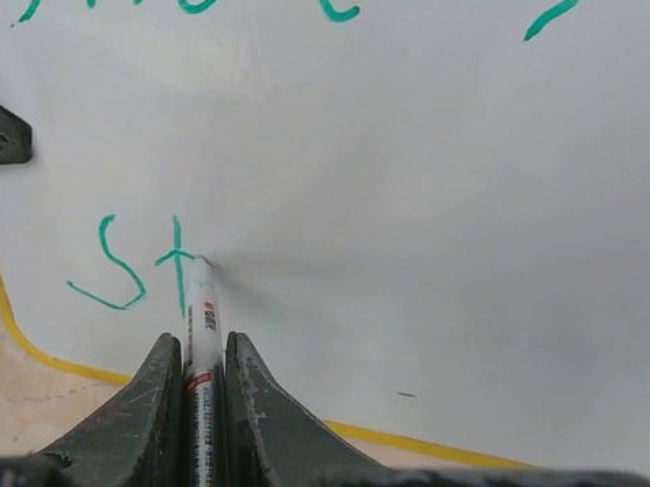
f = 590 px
Q1. How far does the camera sit from the green marker located at 200,322 in centimeters?
A1. about 15.3 cm

Q2. How far does the camera sit from point 434,351 in centimeters?
A2. about 21.5 cm

Q3. How far does the camera sit from point 135,154 in centimeters?
A3. about 19.4 cm

Q4. How far does the camera sit from point 332,7 in centimeters?
A4. about 15.9 cm

Q5. How far does the camera sit from point 176,197 in centimeters?
A5. about 19.9 cm

Q6. How far does the camera sit from point 381,6 in centimeters?
A6. about 15.7 cm

Q7. i need the depth for point 262,325
Report lengths in centimeters.
A7. about 22.3 cm

